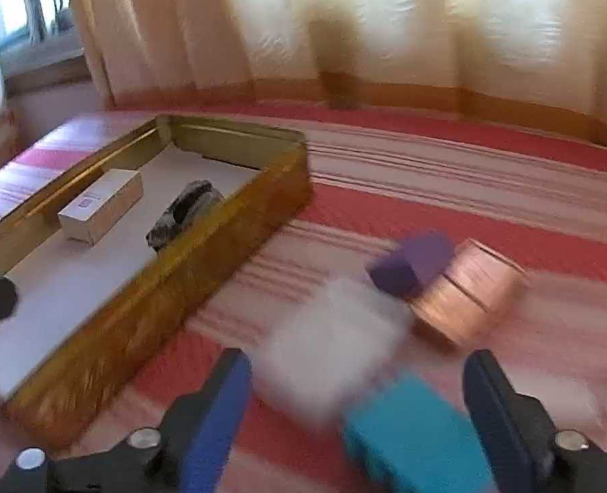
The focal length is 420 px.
Find the depth of the surface at (169, 299). (Unit: centimetres)
Answer:
About 23.0cm
Estimate the camera's range to the surface at (446, 413). (Unit: centimetres)
Answer:
About 15.1cm
Need depth of the surface at (379, 264) from the camera. (Unit: centimetres)
Answer:
About 23.8cm
